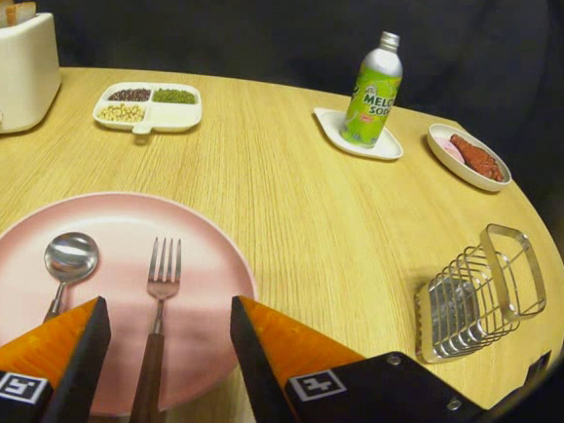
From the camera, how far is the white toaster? From the lens, the white toaster is about 23.9 centimetres away.
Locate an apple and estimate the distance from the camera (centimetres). No apple in view, so I can't say.
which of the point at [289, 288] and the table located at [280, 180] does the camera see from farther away Out of the point at [289, 288] and the table located at [280, 180], the one further from the camera is the table located at [280, 180].
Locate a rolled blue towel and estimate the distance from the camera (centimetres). I don't see any rolled blue towel in this image.
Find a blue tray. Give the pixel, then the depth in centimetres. This photo doesn't show any blue tray.
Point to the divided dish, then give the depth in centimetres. [149, 106], 41.7 centimetres
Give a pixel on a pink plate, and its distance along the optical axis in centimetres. [211, 268], 24.7 centimetres
